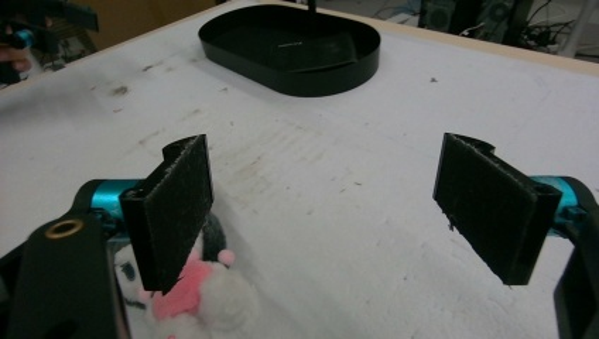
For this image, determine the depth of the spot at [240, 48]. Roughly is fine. 0.46 m
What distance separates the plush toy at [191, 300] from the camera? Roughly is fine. 0.14 m
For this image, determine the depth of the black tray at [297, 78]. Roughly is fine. 0.33 m
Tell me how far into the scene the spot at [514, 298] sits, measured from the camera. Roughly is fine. 0.17 m
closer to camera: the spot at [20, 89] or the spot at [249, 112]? The spot at [249, 112]
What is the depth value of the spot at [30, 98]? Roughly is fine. 0.44 m
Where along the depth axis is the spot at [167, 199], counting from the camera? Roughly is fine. 0.08 m
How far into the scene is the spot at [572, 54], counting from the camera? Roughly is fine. 1.41 m
